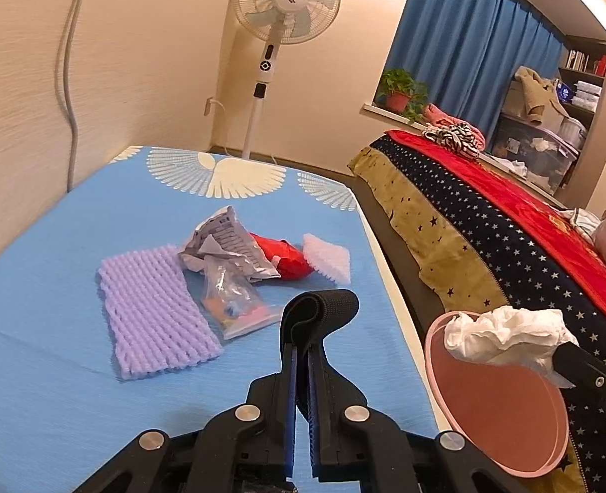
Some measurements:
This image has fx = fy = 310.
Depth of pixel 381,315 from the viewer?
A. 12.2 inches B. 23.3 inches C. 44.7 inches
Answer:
A.
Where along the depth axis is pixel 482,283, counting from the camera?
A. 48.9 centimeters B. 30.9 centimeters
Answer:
A.
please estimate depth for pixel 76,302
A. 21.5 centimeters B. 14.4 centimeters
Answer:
A.
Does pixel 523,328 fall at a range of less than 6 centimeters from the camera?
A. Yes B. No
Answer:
B.
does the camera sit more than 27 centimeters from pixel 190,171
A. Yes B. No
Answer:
A.
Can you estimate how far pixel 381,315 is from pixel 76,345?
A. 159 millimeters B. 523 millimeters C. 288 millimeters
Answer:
C.
